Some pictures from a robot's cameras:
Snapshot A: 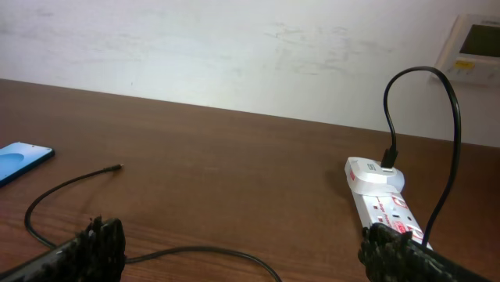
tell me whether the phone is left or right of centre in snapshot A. left
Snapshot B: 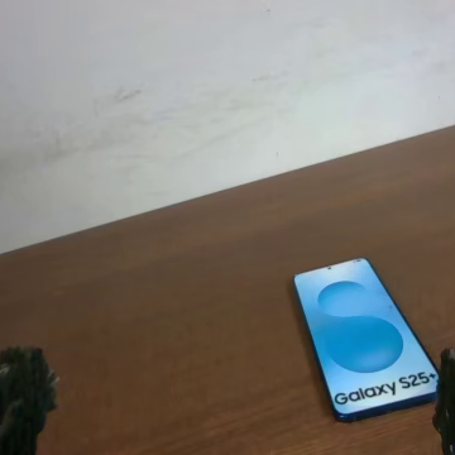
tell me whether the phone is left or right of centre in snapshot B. right
